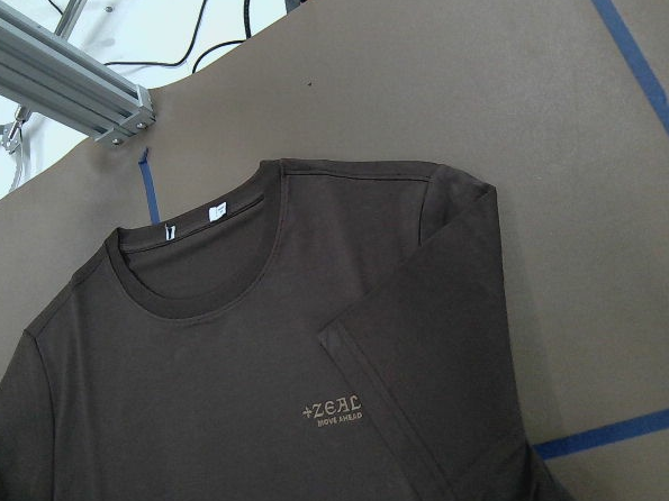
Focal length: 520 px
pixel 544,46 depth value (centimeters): 36.8
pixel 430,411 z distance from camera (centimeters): 34.9
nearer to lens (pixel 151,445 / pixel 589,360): pixel 589,360
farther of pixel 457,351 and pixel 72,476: pixel 72,476
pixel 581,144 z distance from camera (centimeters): 34.4
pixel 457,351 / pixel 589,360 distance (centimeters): 8.0
